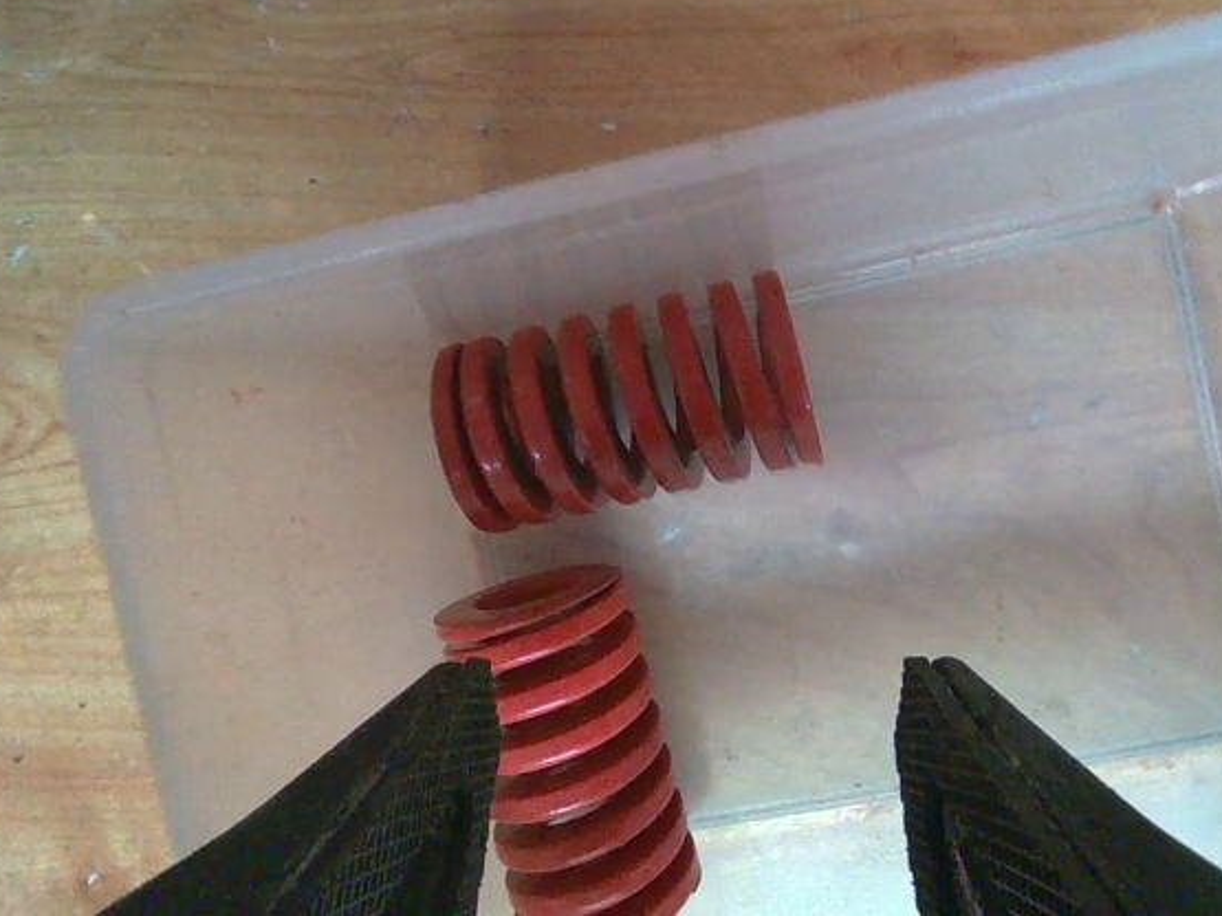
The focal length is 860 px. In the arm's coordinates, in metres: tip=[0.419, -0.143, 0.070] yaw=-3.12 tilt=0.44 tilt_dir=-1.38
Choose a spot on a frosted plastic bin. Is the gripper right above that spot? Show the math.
Frosted plastic bin: pixel (1024, 520)
Where the gripper would land: (719, 591)
Error right in the image ≈ 0.051 m
Error up in the image ≈ 0.013 m
Image right, in the arm's axes = (cos(yaw), sin(yaw)) = (cos(-3.12), sin(-3.12)) = (-1.000, -0.022)
Image up, in the arm's axes = (-sin(yaw), cos(yaw)) = (0.022, -1.000)
Move = error right × image right + error up × image up = 0.051 × (-1.000, -0.022) + 0.013 × (0.022, -1.000) = (-0.051, -0.014) m
New position = tip + move = (0.419, -0.143) + (-0.051, -0.014) = (0.368, -0.157) m
Length of the move = √((-0.051)² + (-0.014)²) = 0.053 m
Lined up (within 0.02 m)? 0.053 ≥ 0.02, so no
